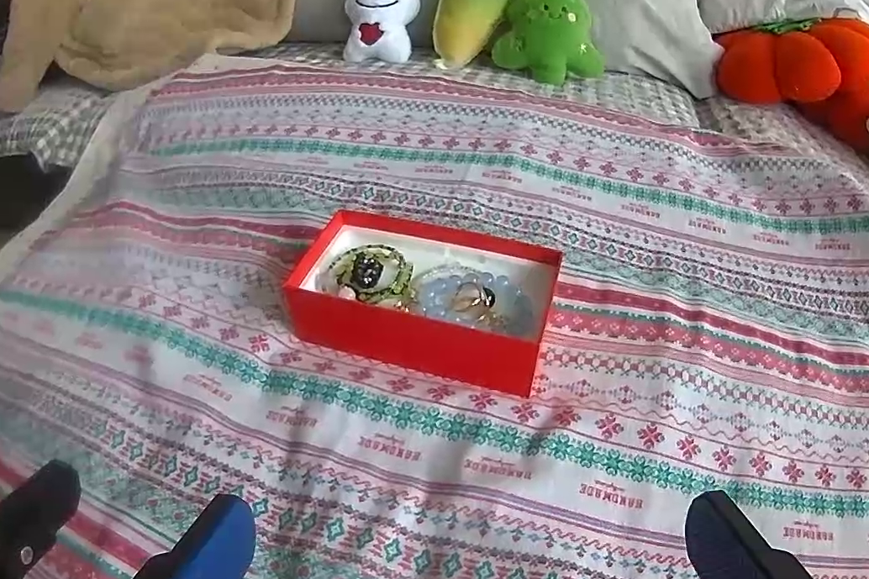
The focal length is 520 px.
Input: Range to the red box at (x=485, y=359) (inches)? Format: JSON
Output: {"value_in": 13.0}
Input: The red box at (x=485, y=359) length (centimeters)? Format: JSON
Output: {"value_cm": 18.1}
